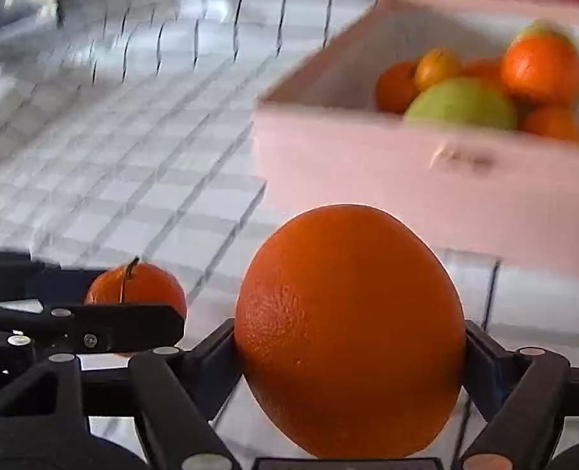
Range to the point at (289, 419)?
a: 4 in
b: 7 in

a

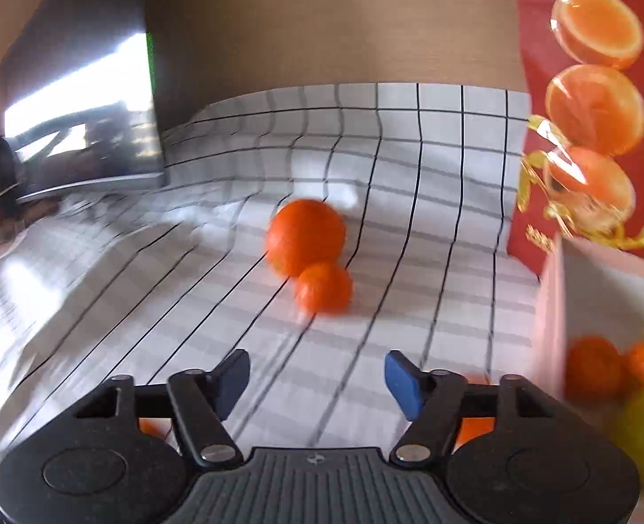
Range to the point at (385, 178)?
a: 13 in
b: 20 in
c: 31 in

a

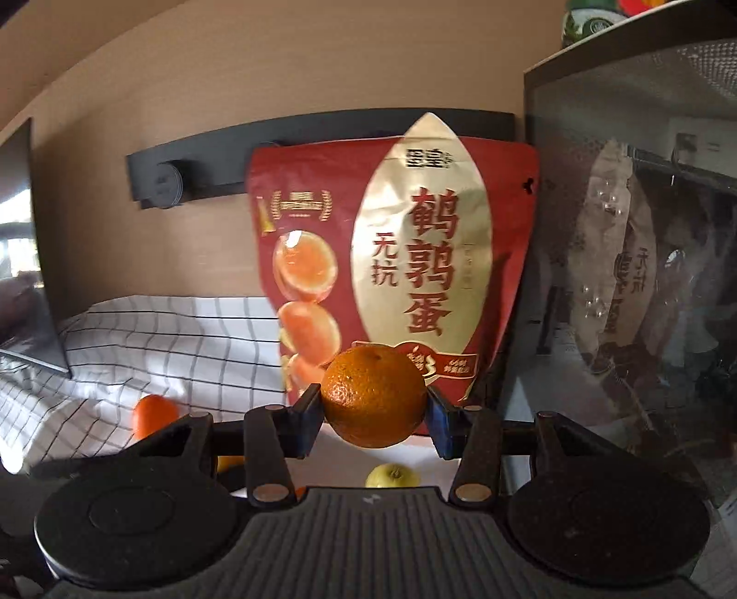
Range to the point at (408, 464)?
a: 10 in
b: 14 in
c: 6 in

b

